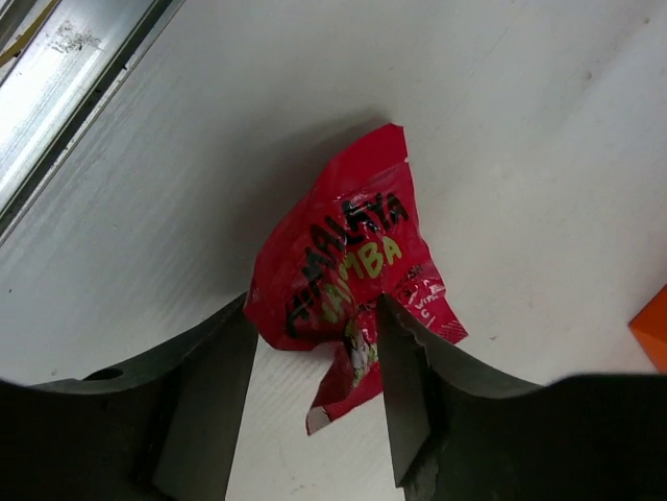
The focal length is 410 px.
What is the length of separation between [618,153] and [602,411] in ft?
0.675

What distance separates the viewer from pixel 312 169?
0.495 ft

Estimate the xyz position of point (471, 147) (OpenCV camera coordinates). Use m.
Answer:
(0.057, -0.045, 0.168)

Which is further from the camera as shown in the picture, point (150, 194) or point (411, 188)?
point (411, 188)

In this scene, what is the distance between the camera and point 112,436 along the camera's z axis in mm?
53

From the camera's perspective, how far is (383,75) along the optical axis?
0.487 feet

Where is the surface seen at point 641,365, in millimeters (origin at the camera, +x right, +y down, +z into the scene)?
(187, 66, 245)

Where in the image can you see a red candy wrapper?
[349,251]

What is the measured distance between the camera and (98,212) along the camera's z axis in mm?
134

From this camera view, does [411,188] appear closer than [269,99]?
No

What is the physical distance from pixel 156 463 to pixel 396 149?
4.85 inches

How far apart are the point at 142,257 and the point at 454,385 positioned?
0.117 meters

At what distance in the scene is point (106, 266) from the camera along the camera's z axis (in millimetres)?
140

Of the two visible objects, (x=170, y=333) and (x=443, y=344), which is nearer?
(x=443, y=344)

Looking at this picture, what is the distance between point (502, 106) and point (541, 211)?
0.175ft

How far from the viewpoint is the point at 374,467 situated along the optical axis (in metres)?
0.205

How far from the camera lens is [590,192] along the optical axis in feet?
0.635

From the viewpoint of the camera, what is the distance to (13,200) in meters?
0.128
